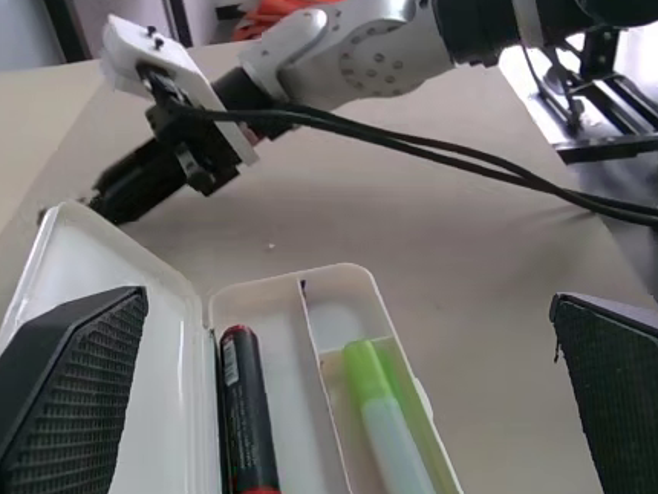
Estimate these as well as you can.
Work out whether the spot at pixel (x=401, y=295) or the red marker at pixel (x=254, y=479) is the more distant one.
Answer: The spot at pixel (x=401, y=295).
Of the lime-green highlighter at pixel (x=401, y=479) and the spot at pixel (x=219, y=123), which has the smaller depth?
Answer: The lime-green highlighter at pixel (x=401, y=479).
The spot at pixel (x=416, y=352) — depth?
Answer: Roughly 28.6 centimeters.
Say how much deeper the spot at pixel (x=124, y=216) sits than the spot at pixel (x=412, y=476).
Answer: Roughly 15.6 centimeters.
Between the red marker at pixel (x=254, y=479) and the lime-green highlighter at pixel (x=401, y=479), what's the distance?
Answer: Roughly 5.7 centimeters.
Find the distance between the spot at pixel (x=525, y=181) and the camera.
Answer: Roughly 38.1 centimeters.
